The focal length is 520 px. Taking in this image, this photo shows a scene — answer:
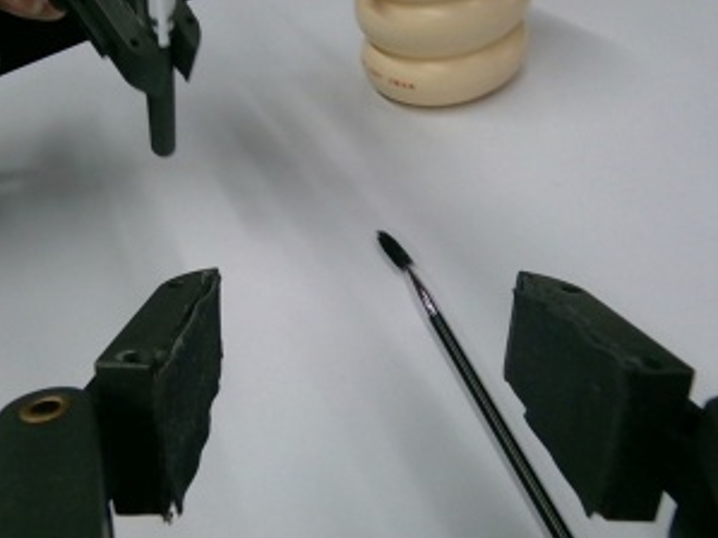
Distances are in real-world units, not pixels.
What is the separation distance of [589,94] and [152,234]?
0.266 meters

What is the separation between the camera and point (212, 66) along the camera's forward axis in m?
0.405

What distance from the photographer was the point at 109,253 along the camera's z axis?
0.947ft

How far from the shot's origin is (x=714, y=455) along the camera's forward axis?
0.216 ft

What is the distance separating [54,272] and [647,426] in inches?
11.81

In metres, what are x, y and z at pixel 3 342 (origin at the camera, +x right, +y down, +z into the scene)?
(-0.186, 0.038, 0.257)

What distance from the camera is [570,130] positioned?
0.296 meters

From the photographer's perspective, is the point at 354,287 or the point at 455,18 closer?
the point at 354,287

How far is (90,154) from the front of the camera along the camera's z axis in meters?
0.353

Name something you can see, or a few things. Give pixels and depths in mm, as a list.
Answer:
- thin spoolie brush [455,349]: 218 mm

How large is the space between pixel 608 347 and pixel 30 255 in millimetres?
319

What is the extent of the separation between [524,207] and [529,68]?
4.84 inches

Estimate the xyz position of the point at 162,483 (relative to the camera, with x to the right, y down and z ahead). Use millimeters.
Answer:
(-27, 30, 70)

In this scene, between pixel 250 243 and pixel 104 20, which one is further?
pixel 250 243

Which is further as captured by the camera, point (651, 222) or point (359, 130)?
point (359, 130)

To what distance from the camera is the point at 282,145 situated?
32.7 cm

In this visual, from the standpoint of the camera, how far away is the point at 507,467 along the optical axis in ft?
0.623

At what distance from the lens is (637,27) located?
1.142 ft
